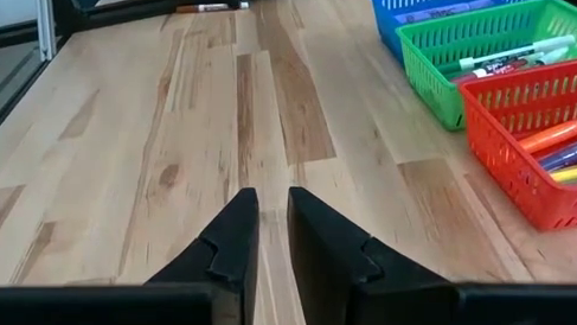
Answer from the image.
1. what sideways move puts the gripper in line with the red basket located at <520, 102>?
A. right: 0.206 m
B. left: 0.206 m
A
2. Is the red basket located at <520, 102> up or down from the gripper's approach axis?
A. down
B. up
A
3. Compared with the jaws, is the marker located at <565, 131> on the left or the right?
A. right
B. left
A
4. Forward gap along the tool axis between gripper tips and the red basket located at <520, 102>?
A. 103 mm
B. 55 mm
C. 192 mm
C
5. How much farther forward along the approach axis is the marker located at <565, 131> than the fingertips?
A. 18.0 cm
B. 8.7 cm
A
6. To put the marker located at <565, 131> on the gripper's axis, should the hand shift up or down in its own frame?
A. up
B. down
B
